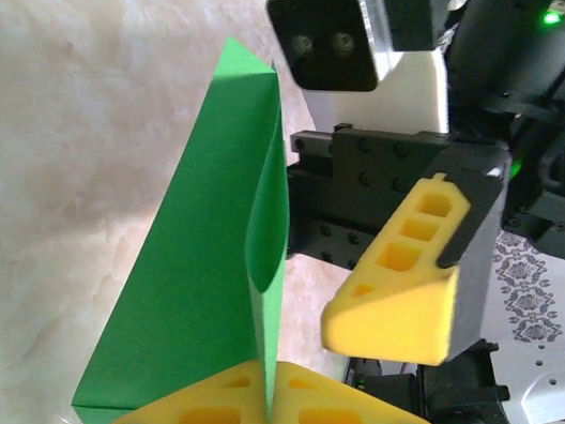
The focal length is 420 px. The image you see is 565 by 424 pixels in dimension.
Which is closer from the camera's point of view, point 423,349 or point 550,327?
point 423,349

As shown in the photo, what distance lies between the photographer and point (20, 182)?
18.1 centimetres

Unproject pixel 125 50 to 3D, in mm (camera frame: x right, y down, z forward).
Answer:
(-101, -104, 271)

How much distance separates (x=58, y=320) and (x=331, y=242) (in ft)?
0.427

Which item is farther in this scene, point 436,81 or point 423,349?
point 436,81

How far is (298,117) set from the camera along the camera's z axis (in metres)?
0.539

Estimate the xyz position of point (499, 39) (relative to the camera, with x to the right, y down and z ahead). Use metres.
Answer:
(0.095, -0.076, 0.191)

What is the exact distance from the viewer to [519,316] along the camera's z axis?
2.301ft

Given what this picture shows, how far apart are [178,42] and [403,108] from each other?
8.76 inches

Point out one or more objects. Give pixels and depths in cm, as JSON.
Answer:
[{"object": "tabletop", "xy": [27, 183], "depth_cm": 18.4}]

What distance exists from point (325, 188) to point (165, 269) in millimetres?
114

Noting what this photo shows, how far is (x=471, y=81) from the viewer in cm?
20.5

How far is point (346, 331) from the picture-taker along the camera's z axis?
0.116m

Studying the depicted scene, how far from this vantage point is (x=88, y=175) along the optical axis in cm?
21.6

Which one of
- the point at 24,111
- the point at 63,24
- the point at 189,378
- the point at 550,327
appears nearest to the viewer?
the point at 189,378

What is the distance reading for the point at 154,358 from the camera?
0.093 metres

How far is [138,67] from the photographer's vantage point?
0.911 ft

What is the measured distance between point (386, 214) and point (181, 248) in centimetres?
10.9
